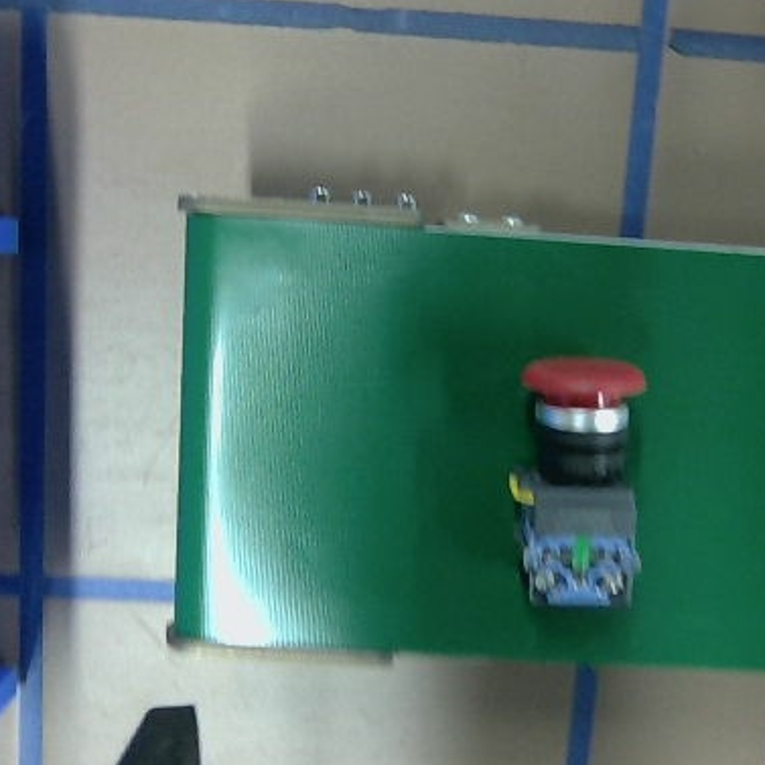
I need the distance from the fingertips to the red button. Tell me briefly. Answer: Estimated at 0.161 metres.
